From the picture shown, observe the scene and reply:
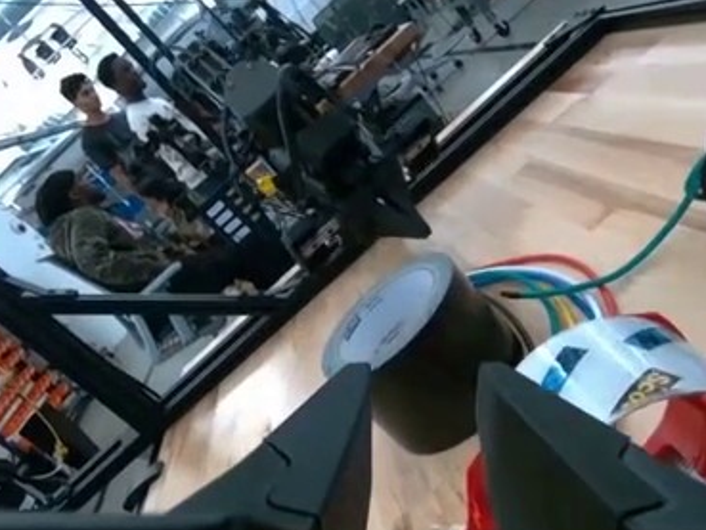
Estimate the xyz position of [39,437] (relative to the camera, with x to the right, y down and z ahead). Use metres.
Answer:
(-1.819, 1.002, 3.595)

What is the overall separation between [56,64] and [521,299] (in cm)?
508.5

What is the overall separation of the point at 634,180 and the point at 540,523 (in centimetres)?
41.8

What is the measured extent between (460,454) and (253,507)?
31.5 cm

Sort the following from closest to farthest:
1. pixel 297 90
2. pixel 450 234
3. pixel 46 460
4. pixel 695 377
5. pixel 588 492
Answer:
pixel 588 492 → pixel 695 377 → pixel 297 90 → pixel 450 234 → pixel 46 460

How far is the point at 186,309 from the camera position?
29.40 inches

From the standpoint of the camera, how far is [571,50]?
2.363ft

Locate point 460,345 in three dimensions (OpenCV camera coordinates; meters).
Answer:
(0.061, 0.045, 0.347)

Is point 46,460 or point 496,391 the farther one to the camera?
point 46,460

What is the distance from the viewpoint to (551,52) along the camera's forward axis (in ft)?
2.462

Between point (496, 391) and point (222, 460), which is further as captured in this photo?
point (222, 460)

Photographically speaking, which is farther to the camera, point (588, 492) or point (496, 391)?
point (496, 391)

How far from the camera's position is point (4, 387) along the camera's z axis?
361.1 cm

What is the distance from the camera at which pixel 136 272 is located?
2.820 meters

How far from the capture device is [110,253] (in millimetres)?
2819

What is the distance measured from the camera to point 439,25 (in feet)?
15.872

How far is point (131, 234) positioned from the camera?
9.320 ft

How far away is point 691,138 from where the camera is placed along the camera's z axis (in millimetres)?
429

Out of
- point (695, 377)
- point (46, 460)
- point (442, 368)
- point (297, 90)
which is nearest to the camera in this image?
point (695, 377)

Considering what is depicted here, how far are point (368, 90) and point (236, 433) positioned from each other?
173.3 cm

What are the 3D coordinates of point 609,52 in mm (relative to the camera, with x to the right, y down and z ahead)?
(278, -230, 669)

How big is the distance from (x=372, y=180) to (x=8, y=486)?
61.5 cm

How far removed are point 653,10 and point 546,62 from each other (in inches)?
5.34
